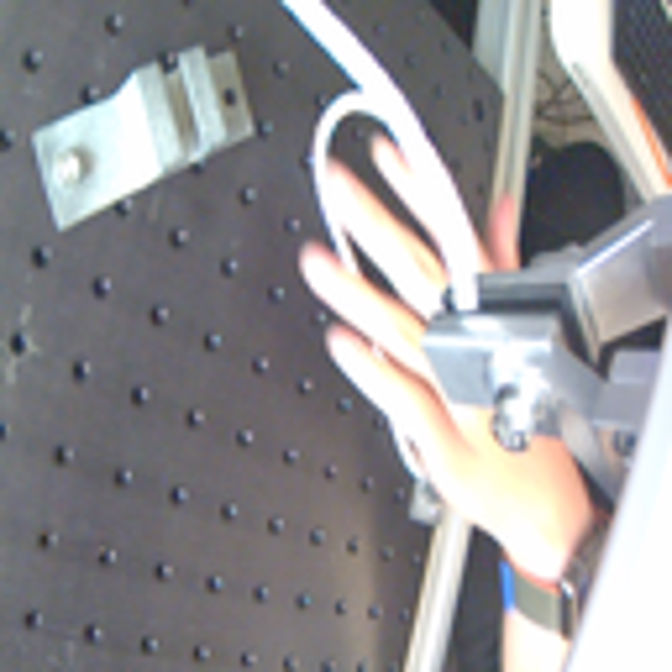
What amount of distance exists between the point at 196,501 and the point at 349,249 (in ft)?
0.38

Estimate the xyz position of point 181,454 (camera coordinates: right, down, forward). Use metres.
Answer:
(-0.061, 0.036, 0.216)

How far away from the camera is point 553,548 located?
0.810 ft

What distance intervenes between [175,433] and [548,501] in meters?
0.17

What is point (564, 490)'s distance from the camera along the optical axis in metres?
0.25

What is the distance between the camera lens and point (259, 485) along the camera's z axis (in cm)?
24.0

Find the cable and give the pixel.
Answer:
(406, 123)

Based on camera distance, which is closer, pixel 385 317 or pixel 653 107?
pixel 385 317

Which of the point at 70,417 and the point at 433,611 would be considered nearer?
the point at 70,417

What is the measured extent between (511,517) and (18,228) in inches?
9.05

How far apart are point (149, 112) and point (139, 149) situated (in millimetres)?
16

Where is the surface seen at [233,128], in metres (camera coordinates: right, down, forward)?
(-0.041, -0.066, 0.225)

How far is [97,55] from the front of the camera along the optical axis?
190 mm

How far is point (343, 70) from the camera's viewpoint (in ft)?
0.87

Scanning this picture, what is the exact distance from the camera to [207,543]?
0.733 ft

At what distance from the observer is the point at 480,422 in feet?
0.78

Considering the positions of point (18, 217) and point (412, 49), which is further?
point (412, 49)

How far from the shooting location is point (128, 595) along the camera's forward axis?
202mm
